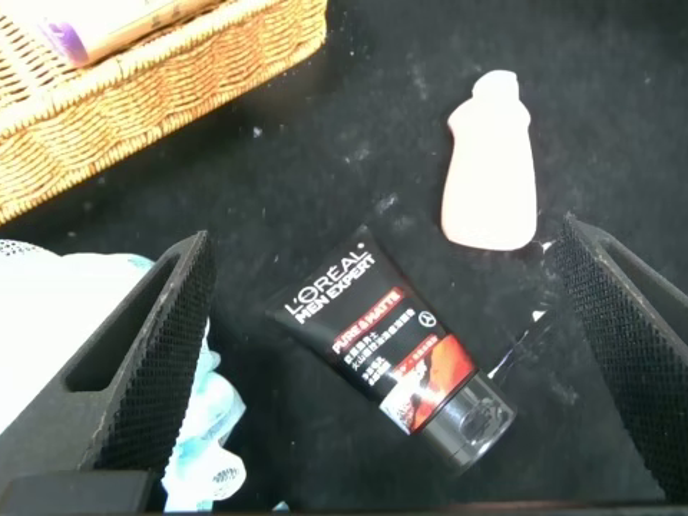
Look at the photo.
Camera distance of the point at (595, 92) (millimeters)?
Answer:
331
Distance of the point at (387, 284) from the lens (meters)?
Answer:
0.245
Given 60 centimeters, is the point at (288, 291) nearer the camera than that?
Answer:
Yes
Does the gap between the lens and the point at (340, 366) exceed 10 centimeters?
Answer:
Yes
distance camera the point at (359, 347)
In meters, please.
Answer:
0.226
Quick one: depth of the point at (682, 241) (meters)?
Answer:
0.307
